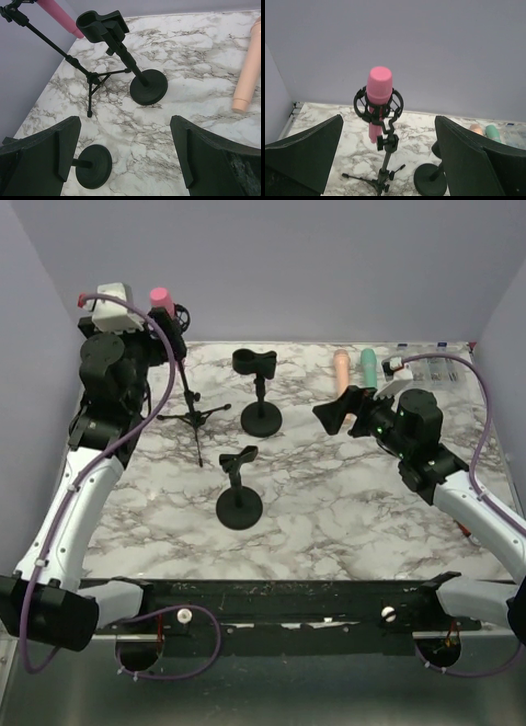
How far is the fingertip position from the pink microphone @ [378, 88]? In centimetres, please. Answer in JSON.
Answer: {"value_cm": 11.5}
